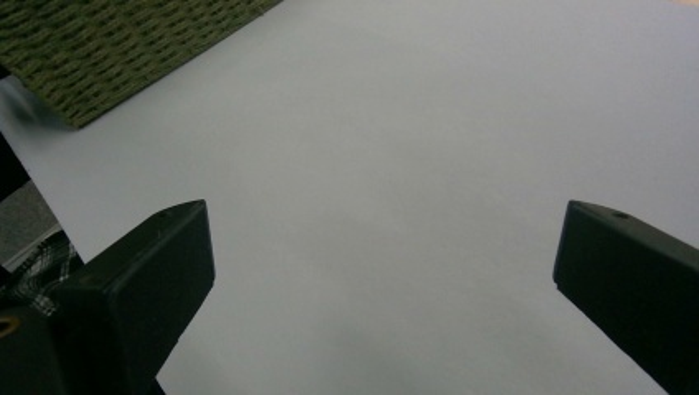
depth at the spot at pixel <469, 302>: 8 inches
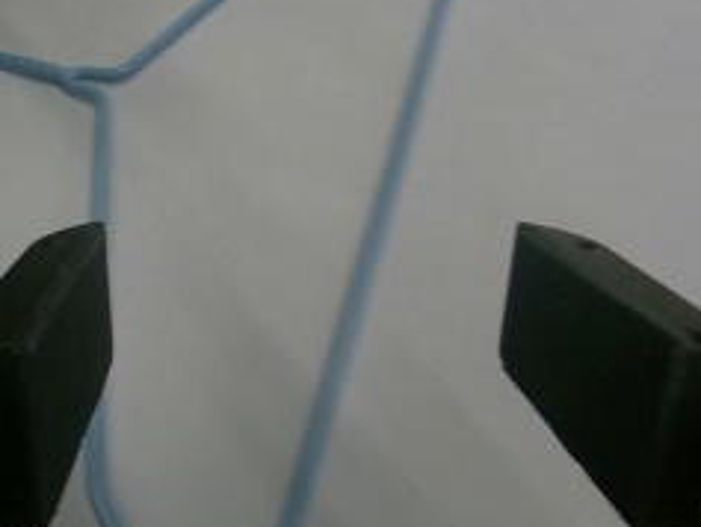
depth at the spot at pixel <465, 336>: 7 inches
